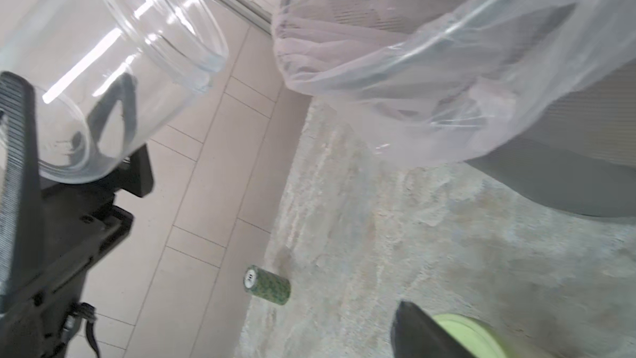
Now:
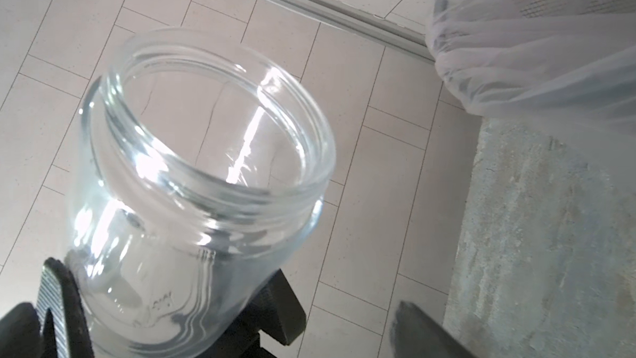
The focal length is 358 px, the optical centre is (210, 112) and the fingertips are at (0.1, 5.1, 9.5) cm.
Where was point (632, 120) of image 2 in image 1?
[369, 102]
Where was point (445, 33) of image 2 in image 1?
[284, 23]
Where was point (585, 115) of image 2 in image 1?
[346, 96]
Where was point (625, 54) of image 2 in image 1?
[365, 58]
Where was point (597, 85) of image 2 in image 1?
[350, 77]
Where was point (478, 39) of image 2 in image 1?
[303, 32]
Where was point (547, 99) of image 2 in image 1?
[328, 83]
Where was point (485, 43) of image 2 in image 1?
[307, 37]
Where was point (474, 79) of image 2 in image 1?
[294, 62]
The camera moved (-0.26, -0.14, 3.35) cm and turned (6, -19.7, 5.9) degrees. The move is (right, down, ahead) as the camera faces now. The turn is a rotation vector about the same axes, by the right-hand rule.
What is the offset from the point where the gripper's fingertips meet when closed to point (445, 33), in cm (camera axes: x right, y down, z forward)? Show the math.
Match in image 1: (284, 23)
Lens distortion: small
Corrected for the turn = (284, 23) rotated by (-6, 19.7, -5.9) degrees = (415, 38)
Disparity in x = 415 - 445 = -30 px
Pixels from centre = 415 - 210 = 205 px
Depth = (focal length * move right - pixels from centre * move ahead) / disparity = (358 * (-0.26) - 205 * 3.35) / (-30) = (-93.08 - 686.75) / (-30) = -779.83 / (-30) = 26.0 cm
Right of the camera ≈ 17.1 cm
Down from the camera ≈ -5.4 cm
Offset = (right, down, depth) - fingertips = (17.1, -5.4, 26.0) - (0.1, 5.1, 9.5) = (17.0, -10.5, 16.5) cm
Between the fingers? no
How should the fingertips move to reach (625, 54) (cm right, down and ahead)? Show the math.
Match in image 1: (365, 58)
Lens distortion: small
Corrected for the turn = (365, 58) rotated by (-6, 19.7, -5.9) degrees = (534, 61)
Disparity in x = 534 - 625 = -91 px
Pixels from centre = 534 - 210 = 324 px
Depth = (focal length * move right - pixels from centre * move ahead) / disparity = (358 * (-0.26) - 324 * 3.35) / (-91) = (-93.08 - 1085.4) / (-91) = -1178.48 / (-91) = 13.0 cm
Right of the camera = (x - centre x) * depth / focal length = (625 - 210) * 13.0 / 358 = 15.1 cm
Down from the camera = (y - centre y) * depth / focal length = (54 - 112) * 13.0 / 358 = -2.1 cm
Offset = (right, down, depth) - fingertips = (15.1, -2.1, 13.0) - (0.1, 5.1, 9.5) = (15.0, -7.2, 3.5) cm
Between the fingers? no
